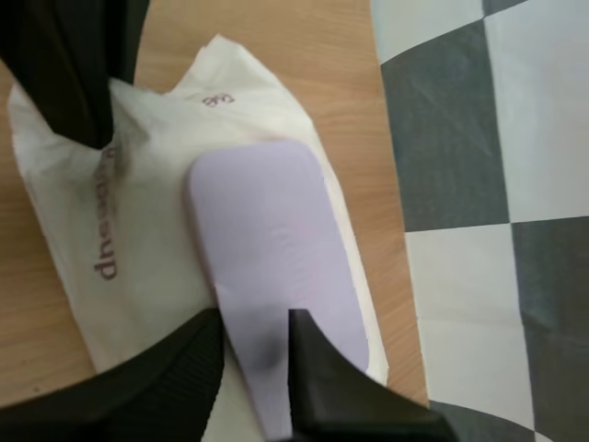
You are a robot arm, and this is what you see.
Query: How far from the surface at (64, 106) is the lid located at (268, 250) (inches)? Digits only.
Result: 3.1
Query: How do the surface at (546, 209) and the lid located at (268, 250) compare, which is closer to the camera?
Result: lid located at (268, 250)
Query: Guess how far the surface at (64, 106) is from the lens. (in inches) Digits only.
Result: 4.4
